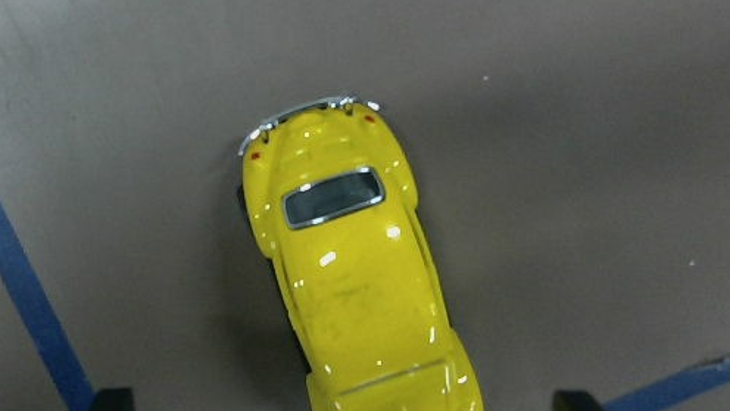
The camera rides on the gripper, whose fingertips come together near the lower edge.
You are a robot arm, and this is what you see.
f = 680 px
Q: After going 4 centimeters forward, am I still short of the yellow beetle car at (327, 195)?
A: No.
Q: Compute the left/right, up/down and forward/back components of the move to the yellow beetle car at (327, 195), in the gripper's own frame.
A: Left 0.1 centimeters, up 4.7 centimeters, forward 1.9 centimeters.
